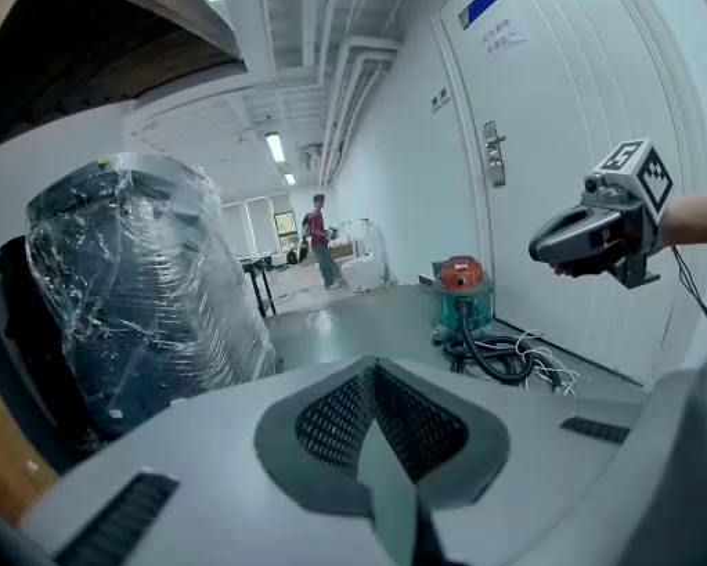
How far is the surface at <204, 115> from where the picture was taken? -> The depth is 1.78 m.
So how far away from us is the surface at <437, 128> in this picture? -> Approximately 1.15 m.
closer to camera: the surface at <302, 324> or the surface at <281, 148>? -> The surface at <302, 324>, by the look of it.
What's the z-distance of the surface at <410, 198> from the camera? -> I'd say 1.89 m.
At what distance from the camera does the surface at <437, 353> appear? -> Approximately 1.08 m.
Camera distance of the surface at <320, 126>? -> It's roughly 3.11 m from the lens.
